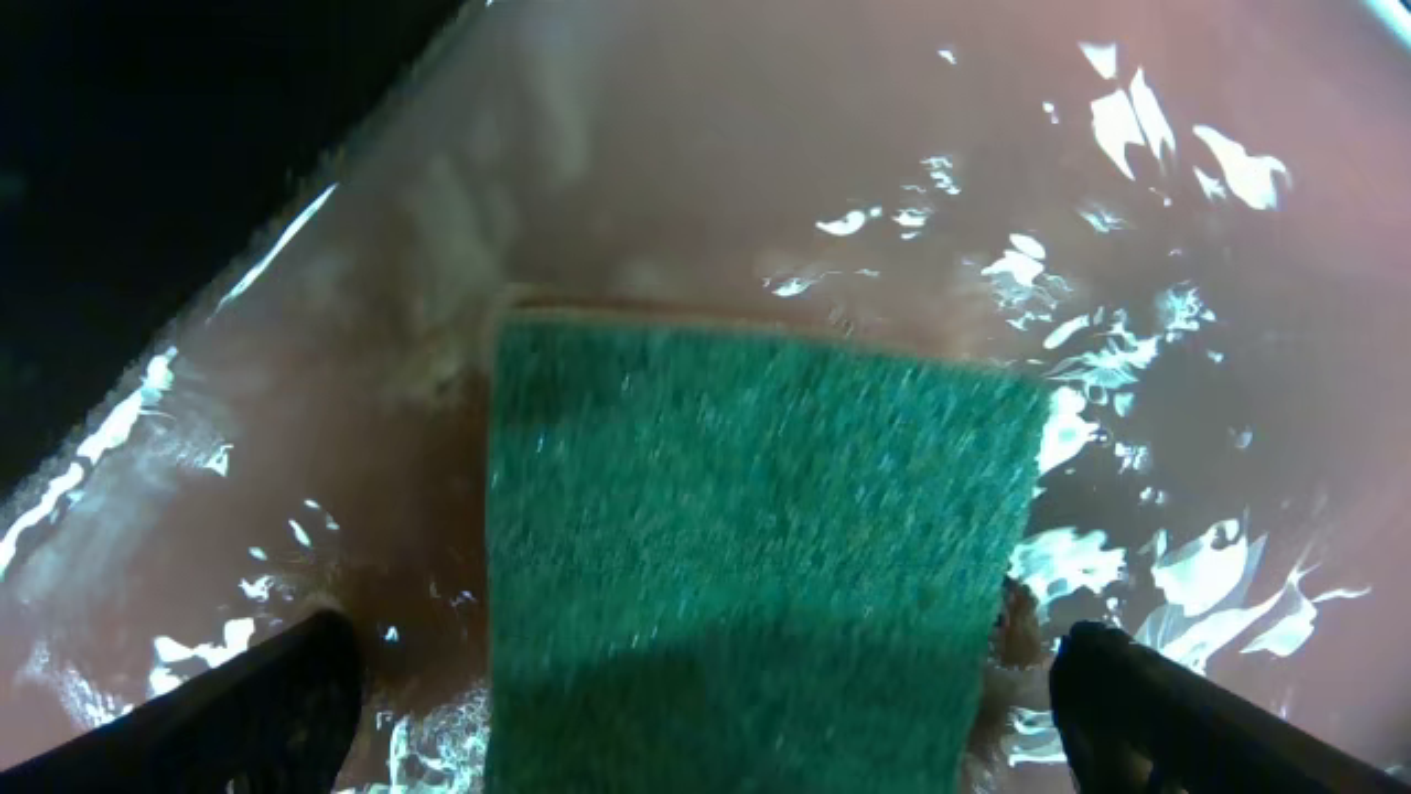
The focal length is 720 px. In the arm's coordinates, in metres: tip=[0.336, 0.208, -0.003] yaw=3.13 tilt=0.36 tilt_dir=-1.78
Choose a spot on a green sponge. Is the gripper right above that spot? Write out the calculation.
Green sponge: pixel (761, 488)
Where the gripper would land: (700, 652)
Offset right in the image ≈ 0.007 m
Offset up in the image ≈ 0.023 m
Image right, in the arm's axes = (cos(yaw), sin(yaw)) = (cos(3.13), sin(3.13)) = (-1.000, 0.012)
Image up, in the arm's axes = (-sin(yaw), cos(yaw)) = (-0.012, -1.000)
Move = offset right × image right + offset up × image up = 0.007 × (-1.000, 0.012) + 0.023 × (-0.012, -1.000) = (-0.007, -0.023) m
Target = tip + move = (0.336, 0.208) + (-0.007, -0.023) = (0.329, 0.185) m
Distance to move = √((-0.007)² + (-0.023)²) = 0.024 m
Lined up (within 0.02 m)? 0.024 ≥ 0.02, so no
